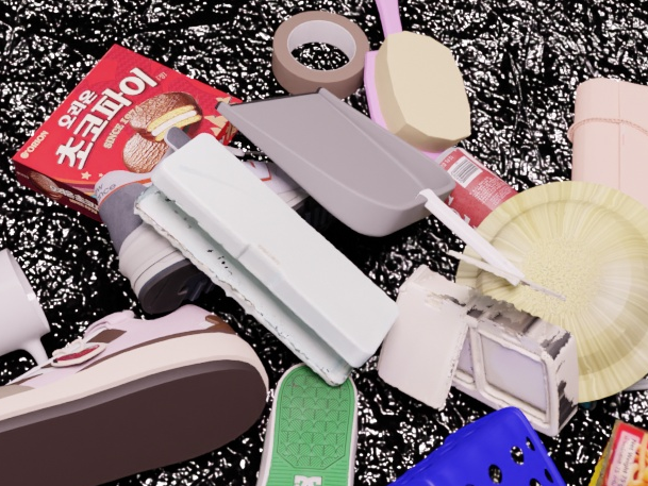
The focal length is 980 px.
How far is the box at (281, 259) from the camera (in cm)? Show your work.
Opposite edges: (161, 161), (376, 351)
Actual span parallel to the image plane ≈ 20.5 cm
Span in pixels = √((376 - 161)² + (351 - 161)²) = 287 px
Distance = focal length · actual span / span in pixels = 980 · 20.5 / 287 = 70.0 cm
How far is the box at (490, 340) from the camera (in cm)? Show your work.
Opposite edges: (394, 324), (577, 406)
Actual span parallel to the image plane ≈ 14.5 cm
Span in pixels = √((577 - 394)² + (406 - 324)²) = 201 px
Distance = focal length · actual span / span in pixels = 980 · 14.5 / 201 = 70.7 cm
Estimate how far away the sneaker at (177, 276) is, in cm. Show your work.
Opposite edges: (119, 270), (288, 175)
Actual span parallel to the image plane ≈ 15.6 cm
Span in pixels = √((288 - 119)² + (270 - 175)²) = 194 px
Distance = focal length · actual span / span in pixels = 980 · 15.6 / 194 = 78.8 cm
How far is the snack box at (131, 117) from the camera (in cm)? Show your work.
Opposite edges: (189, 76), (69, 208)
Actual span parallel to the image plane ≈ 15.7 cm
Span in pixels = √((189 - 69)² + (208 - 76)²) = 178 px
Distance = focal length · actual span / span in pixels = 980 · 15.7 / 178 = 86.4 cm
